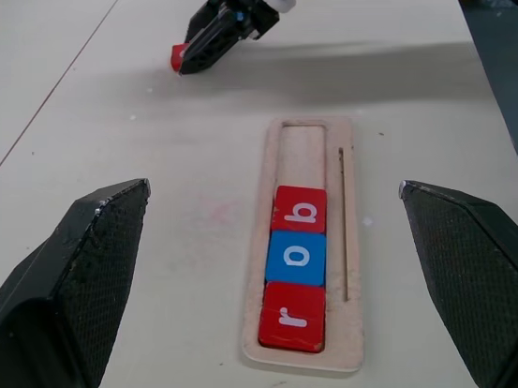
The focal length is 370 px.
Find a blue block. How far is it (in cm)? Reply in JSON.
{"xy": [296, 252], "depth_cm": 20.3}
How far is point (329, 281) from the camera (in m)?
0.19
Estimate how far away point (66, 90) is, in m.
0.34
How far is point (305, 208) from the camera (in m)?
0.22
